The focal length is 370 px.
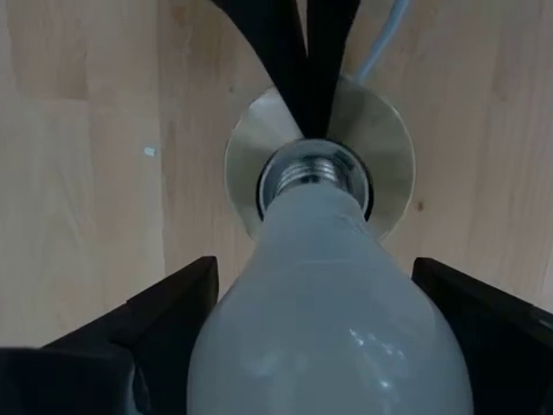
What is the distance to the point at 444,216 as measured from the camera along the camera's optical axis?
0.651 ft

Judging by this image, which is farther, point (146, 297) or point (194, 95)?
point (194, 95)

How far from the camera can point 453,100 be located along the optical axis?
18.6 cm

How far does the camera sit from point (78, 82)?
0.678 ft

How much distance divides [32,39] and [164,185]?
4.15 inches

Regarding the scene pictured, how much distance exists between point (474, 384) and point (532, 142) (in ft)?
0.515

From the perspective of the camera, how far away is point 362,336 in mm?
66

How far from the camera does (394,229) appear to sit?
194 millimetres

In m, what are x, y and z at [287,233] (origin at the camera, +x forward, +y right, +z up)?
(0.095, 0.003, -0.007)

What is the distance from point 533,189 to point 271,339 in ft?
0.607

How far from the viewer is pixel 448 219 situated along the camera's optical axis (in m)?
0.198

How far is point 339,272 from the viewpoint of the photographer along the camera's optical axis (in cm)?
7.6

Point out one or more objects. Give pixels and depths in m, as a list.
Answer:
- wide white globe [330, 288]: 0.073 m

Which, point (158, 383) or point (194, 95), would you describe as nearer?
point (158, 383)

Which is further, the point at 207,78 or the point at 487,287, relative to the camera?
the point at 207,78

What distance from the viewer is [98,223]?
223mm

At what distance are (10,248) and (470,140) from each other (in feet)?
0.901

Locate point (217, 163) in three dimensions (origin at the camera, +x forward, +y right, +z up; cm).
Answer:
(20.7, -3.3, 2.4)
